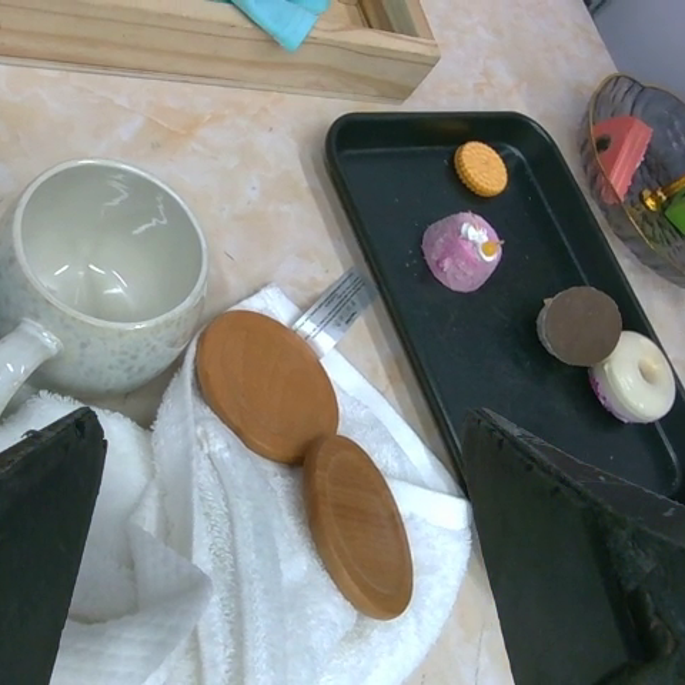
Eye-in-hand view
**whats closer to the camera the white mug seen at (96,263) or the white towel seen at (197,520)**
white towel

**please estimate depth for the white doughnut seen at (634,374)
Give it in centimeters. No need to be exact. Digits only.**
44

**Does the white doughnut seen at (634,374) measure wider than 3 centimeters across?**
yes

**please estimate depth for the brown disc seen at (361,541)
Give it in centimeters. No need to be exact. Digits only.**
29

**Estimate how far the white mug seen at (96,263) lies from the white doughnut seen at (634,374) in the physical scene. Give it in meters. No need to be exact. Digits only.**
0.38

